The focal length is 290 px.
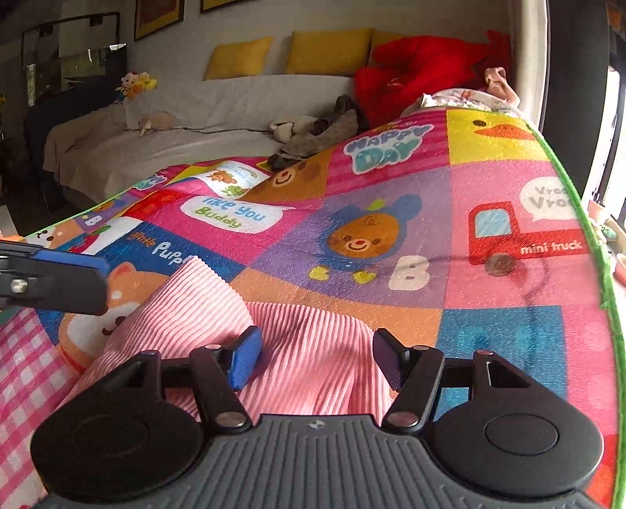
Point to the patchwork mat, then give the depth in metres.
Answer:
[411, 196], 0.323 metres

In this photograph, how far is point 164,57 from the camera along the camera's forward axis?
4.812ft

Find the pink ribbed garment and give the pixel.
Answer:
(297,352)

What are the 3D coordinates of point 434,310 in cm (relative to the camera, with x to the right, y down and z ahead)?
(9.0, 3.5, 21.1)

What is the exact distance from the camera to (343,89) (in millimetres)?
981

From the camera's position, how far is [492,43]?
569 millimetres

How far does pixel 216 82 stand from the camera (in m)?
1.236

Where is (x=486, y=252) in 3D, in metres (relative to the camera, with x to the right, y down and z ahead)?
(0.147, -0.010, 0.224)

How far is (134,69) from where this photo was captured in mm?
1624

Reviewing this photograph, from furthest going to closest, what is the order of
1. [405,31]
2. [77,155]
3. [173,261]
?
[77,155], [405,31], [173,261]

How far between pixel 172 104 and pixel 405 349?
72.09 inches

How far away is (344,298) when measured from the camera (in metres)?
0.252

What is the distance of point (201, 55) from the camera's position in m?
1.357

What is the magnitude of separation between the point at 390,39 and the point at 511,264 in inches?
45.25

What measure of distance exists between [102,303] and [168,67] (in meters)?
2.200

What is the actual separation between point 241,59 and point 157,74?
92.6 centimetres

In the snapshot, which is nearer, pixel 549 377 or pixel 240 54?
pixel 549 377

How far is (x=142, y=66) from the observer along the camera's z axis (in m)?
1.580

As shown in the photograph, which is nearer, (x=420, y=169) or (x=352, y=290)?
(x=352, y=290)
